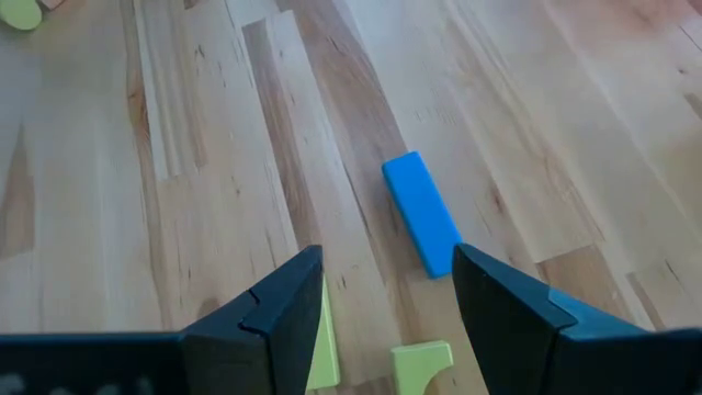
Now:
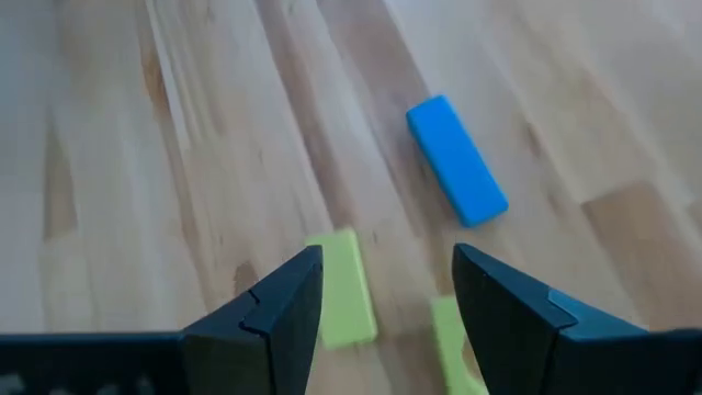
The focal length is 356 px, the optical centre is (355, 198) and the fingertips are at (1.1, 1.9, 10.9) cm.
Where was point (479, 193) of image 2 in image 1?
[445, 247]
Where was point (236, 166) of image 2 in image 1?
[212, 199]
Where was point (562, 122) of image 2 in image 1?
[523, 187]
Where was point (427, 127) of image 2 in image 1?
[400, 178]
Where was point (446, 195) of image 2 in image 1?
[415, 246]
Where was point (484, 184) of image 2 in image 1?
[450, 239]
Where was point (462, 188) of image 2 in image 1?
[430, 241]
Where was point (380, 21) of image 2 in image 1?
[364, 77]
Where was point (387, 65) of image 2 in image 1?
[368, 118]
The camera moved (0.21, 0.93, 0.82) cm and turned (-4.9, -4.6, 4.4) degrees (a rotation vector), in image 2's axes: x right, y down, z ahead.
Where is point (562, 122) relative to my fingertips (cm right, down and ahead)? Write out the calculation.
Match in image 1: (523, 187)
Lens distortion: small, but the parallax is too slight for a reliable depth
Estimated depth ≈ 20.3 cm
Right of the camera = (x − centre x) × depth / focal length = (562 − 355) × 20.3 / 356 = 11.8 cm
Down from the camera = (y − centre y) × depth / focal length = (122 − 198) × 20.3 / 356 = -4.3 cm
From the fingertips = (right, down, depth) − fingertips = (11.8, -4.3, 20.3) − (1.1, 1.9, 10.9) = (10.7, -6.2, 9.4) cm
If I closed now, would that point be between the fingertips? no
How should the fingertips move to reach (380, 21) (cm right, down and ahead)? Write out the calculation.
Match in image 1: (364, 77)
Lens distortion: small
Without the rotation = (364, 77) rotated by (4.9, 4.6, -4.4) degrees = (383, 40)
Disparity in y = 40 − 21 = 19 px
Pixels from centre = 40 − 198 = -158 px
Depth = (focal length × move down − pixels from centre × move ahead) / disparity = (356 × 0.93 − (-158) × 0.82) / 19 = (331.08 − (-129.56)) / 19 = 460.64 / 19 = 24.2 cm
Right of the camera = (x − centre x) × depth / focal length = (380 − 355) × 24.2 / 356 = 1.7 cm
Down from the camera = (y − centre y) × depth / focal length = (21 − 198) × 24.2 / 356 = -12.0 cm
From the fingertips = (right, down, depth) − fingertips = (1.7, -12.0, 24.2) − (1.1, 1.9, 10.9) = (0.6, -13.9, 13.3) cm
If I closed now, would that point be between the fingertips? no
